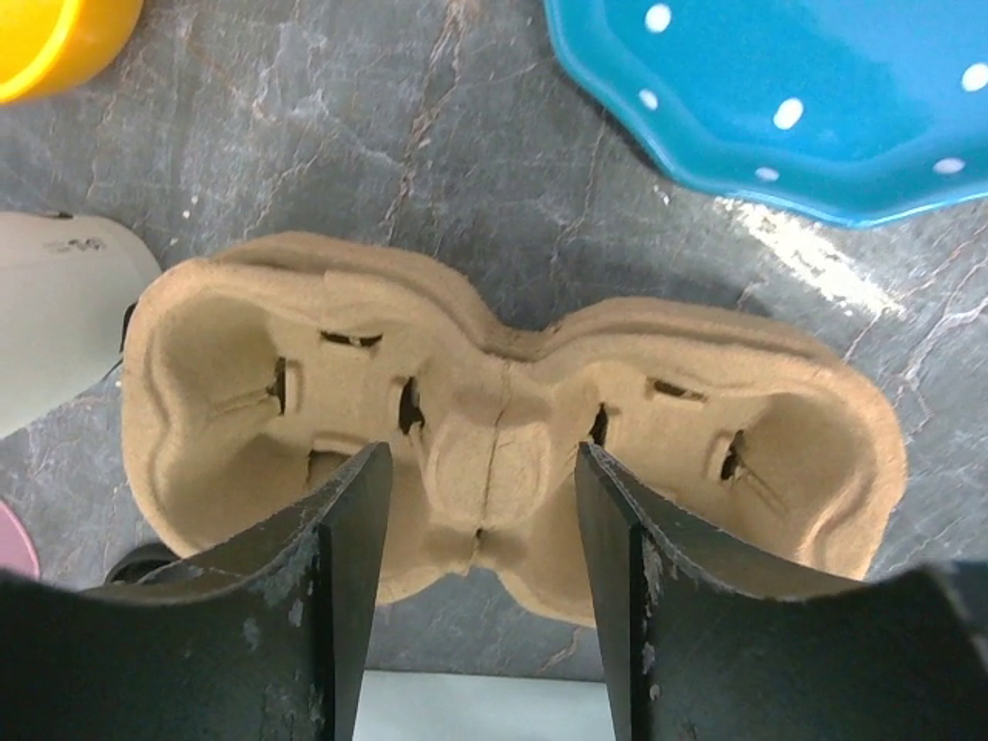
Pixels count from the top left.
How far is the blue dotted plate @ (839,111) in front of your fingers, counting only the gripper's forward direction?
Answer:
3.7in.
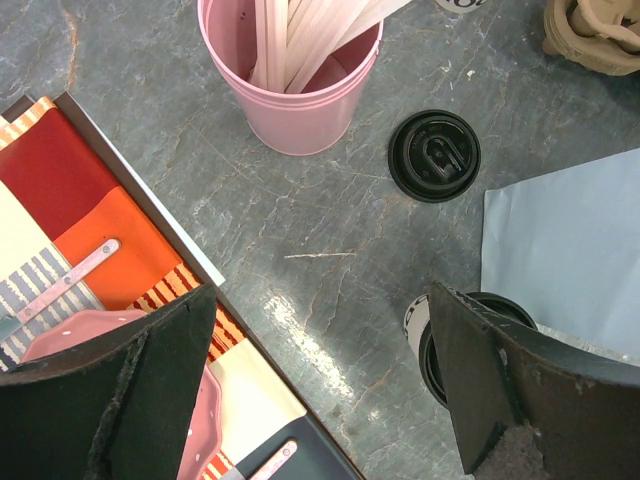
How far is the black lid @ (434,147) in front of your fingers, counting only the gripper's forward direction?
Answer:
8.7in.
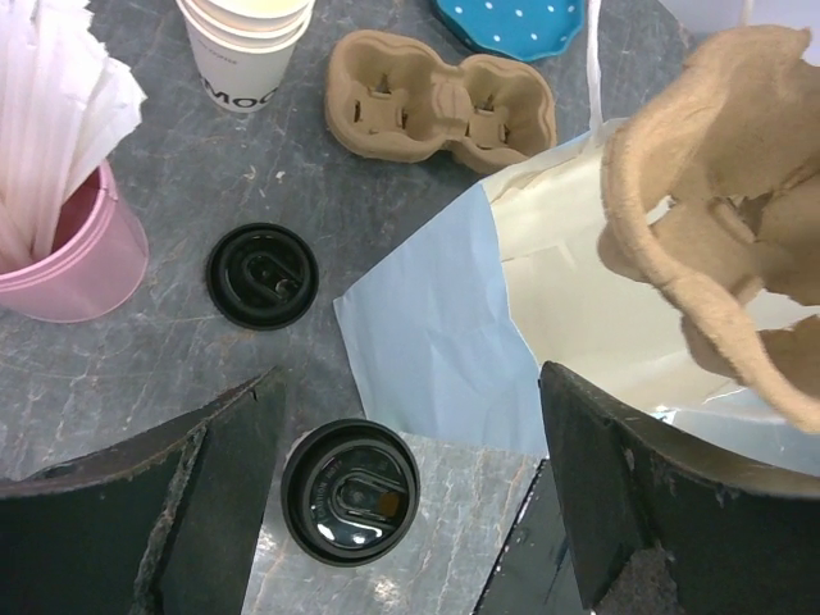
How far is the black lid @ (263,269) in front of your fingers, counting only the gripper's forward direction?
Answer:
7.9in.
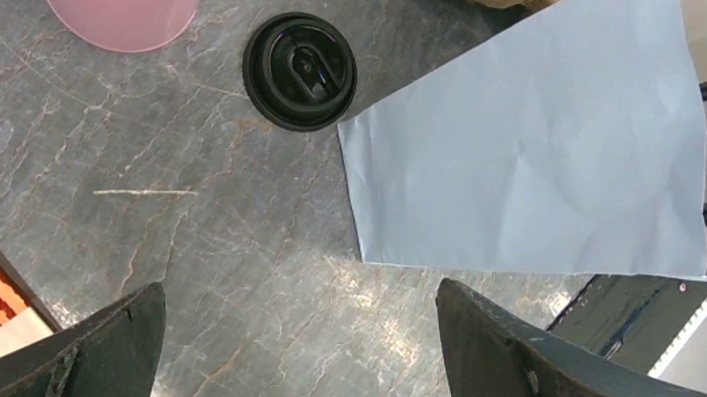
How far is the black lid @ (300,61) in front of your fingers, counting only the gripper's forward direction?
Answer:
10.2in.
